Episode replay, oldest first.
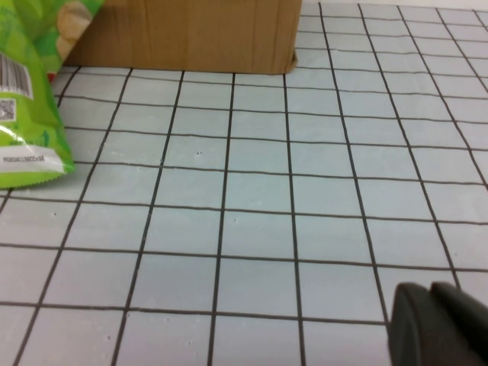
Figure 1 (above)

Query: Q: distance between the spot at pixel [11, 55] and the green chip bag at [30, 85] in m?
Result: 0.022 m
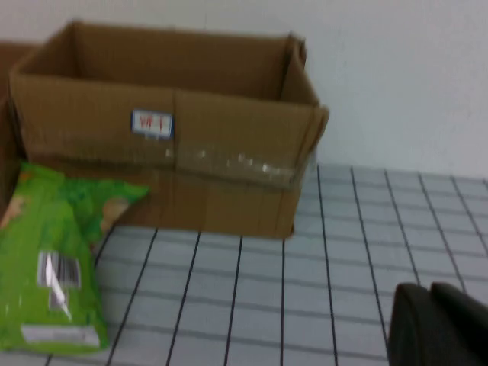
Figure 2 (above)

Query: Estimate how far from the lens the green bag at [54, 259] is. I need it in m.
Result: 0.374 m
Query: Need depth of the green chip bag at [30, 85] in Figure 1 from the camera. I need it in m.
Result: 0.309 m
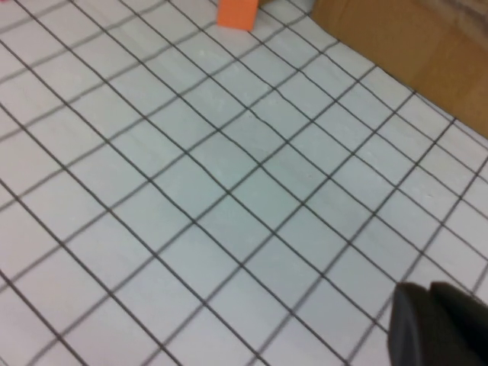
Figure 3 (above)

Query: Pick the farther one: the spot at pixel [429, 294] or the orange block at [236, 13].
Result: the orange block at [236, 13]
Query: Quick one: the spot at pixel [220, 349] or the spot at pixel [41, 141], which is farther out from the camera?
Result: the spot at pixel [41, 141]
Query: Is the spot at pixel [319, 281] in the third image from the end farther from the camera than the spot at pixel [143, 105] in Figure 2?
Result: no
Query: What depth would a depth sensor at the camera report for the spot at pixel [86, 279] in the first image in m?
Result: 0.274 m
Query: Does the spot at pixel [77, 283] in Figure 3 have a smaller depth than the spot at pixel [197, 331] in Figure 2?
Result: yes
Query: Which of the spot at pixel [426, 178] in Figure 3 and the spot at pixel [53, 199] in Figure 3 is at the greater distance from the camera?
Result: the spot at pixel [426, 178] in Figure 3
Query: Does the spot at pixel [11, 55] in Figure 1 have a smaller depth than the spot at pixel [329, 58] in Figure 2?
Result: yes
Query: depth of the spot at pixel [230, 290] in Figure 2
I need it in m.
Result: 0.465 m
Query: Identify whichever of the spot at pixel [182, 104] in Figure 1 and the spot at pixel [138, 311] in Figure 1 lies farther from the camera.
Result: the spot at pixel [182, 104] in Figure 1
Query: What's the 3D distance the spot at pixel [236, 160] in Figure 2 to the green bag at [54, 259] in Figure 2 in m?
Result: 0.179 m
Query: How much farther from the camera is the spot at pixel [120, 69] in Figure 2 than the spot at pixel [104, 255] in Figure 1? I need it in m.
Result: 0.276 m
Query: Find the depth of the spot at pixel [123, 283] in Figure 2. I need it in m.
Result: 0.458 m
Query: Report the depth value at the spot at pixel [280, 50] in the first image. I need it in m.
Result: 0.426 m
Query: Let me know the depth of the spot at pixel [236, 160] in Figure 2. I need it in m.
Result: 0.437 m
